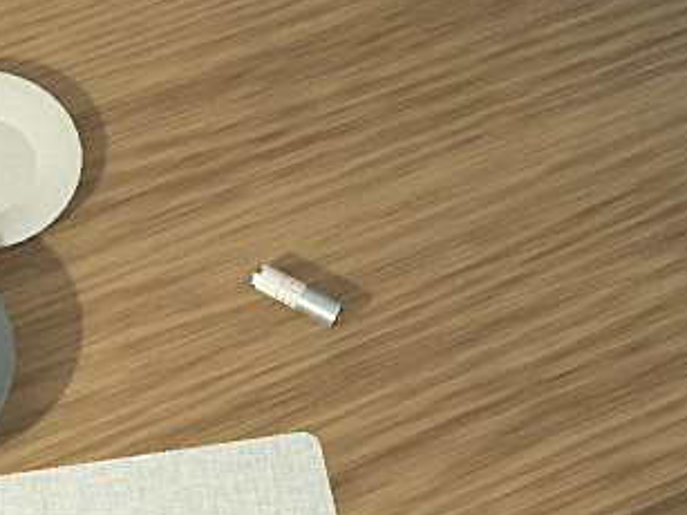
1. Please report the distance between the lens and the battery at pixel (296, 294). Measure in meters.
1.36 m
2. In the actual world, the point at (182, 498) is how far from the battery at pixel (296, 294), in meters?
0.17 m
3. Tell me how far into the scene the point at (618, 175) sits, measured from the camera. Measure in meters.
1.45 m
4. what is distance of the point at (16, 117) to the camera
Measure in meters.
1.41 m
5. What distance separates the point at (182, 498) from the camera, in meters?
1.30 m
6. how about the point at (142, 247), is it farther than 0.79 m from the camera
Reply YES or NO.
YES
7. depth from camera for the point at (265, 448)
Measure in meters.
1.32 m
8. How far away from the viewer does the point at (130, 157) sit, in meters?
1.41 m
